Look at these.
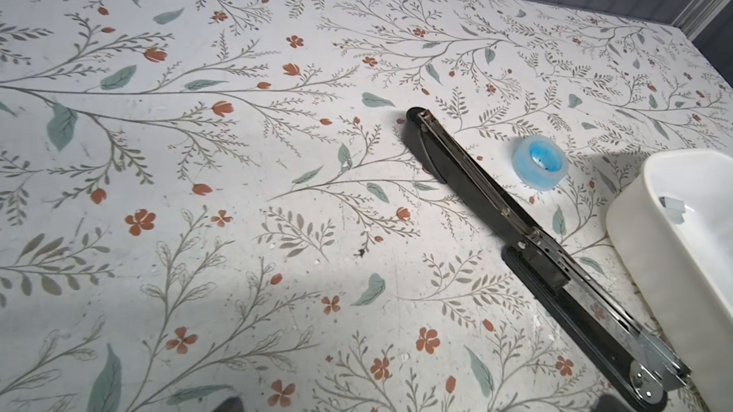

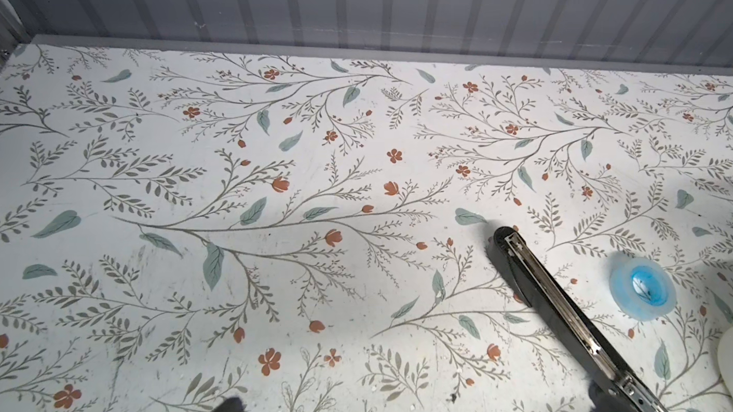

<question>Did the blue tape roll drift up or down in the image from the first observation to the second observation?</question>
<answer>down</answer>
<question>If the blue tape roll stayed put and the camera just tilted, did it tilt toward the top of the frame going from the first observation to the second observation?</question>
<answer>yes</answer>
